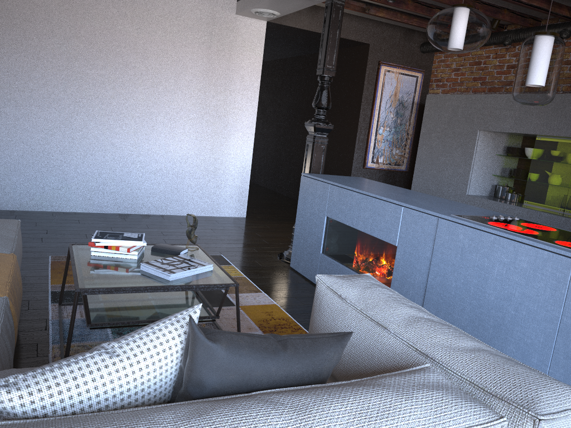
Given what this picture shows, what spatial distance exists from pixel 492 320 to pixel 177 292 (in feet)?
5.54

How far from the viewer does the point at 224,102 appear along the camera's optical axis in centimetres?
594

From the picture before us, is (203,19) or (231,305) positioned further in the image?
(203,19)

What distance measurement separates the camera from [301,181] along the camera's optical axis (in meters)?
4.17

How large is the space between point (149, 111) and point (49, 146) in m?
1.11

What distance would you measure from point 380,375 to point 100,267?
67.7 inches

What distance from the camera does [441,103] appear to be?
5942 millimetres

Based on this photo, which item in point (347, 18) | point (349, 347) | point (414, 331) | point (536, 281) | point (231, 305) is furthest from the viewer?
point (347, 18)

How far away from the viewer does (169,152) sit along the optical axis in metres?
5.79

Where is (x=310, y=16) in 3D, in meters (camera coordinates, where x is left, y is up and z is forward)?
(-0.31, 2.50, 6.16)

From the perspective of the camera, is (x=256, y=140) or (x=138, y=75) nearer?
(x=138, y=75)

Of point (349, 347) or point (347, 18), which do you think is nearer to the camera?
point (349, 347)

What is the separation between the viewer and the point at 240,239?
516 cm

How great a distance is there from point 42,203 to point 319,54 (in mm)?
3337

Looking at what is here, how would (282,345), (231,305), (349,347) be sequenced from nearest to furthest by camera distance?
(282,345) < (349,347) < (231,305)

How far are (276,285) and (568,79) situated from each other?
12.9 ft

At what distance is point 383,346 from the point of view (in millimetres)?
1511

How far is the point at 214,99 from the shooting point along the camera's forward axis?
231 inches

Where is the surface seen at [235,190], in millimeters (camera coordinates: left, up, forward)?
(636, 339, 6235)

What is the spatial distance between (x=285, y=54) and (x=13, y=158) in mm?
4971

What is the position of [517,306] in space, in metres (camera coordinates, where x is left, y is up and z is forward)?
(-1.05, -0.41, 2.25)

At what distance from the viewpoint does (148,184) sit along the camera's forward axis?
576 centimetres

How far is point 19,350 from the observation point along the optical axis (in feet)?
7.84
